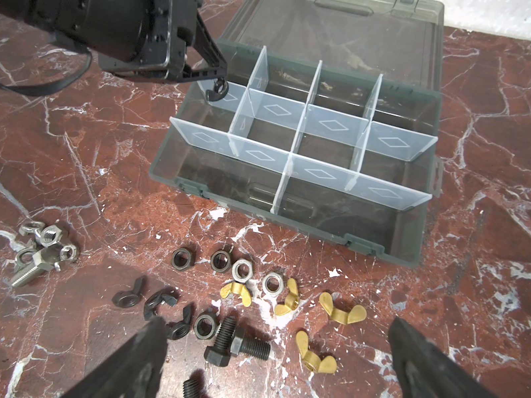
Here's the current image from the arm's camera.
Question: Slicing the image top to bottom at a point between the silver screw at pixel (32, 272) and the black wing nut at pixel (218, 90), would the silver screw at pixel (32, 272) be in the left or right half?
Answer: Left

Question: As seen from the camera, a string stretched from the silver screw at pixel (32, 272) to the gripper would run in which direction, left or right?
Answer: Right

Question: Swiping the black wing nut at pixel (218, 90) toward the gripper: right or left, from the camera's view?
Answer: Right

